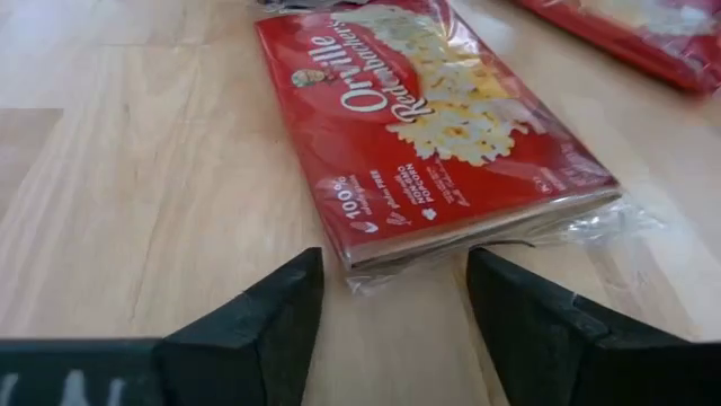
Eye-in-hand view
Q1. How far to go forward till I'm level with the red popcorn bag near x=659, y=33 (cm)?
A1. 10.6 centimetres

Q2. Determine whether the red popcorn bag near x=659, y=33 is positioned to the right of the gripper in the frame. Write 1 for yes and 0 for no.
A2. 1

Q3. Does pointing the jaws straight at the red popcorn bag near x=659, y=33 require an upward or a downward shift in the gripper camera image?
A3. Up

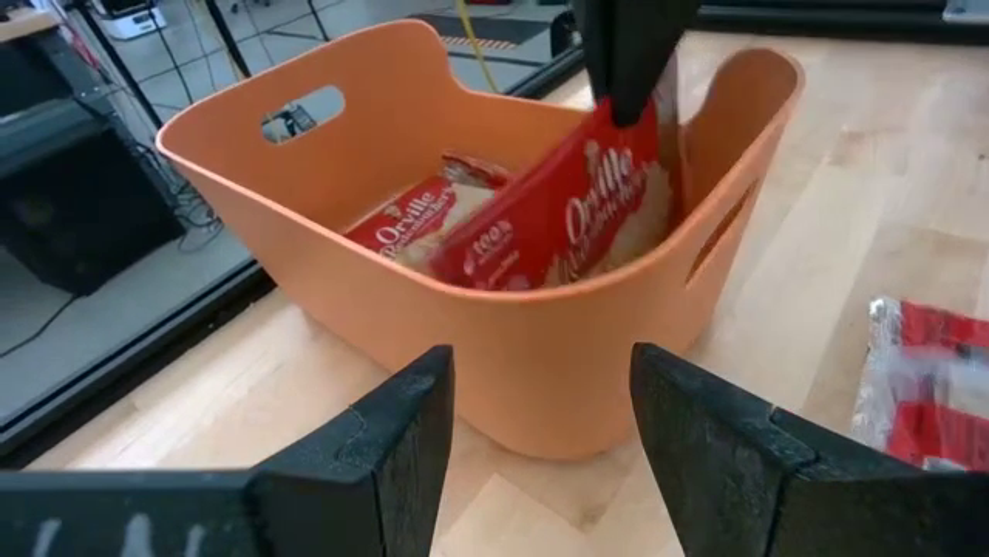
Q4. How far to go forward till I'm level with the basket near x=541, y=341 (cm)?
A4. 2.3 centimetres

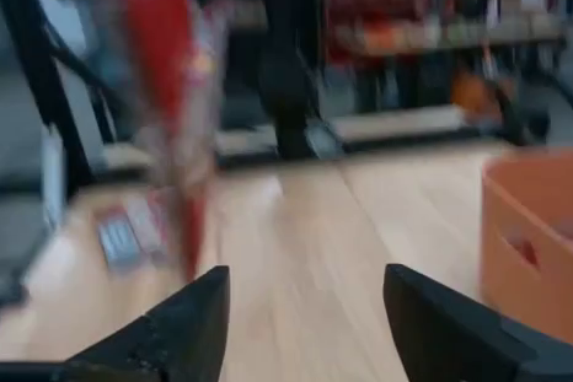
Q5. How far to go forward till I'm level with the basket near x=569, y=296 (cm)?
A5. 11.6 centimetres

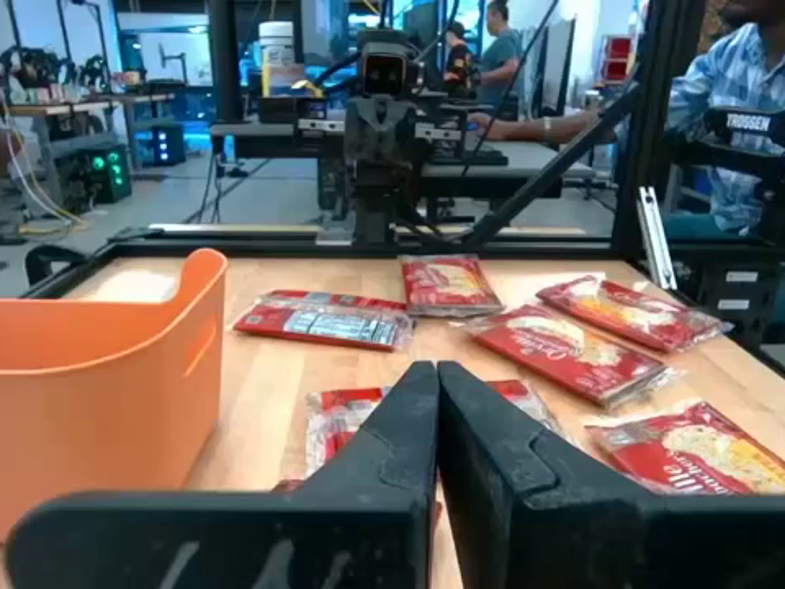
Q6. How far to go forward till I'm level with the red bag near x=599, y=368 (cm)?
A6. 30.2 centimetres

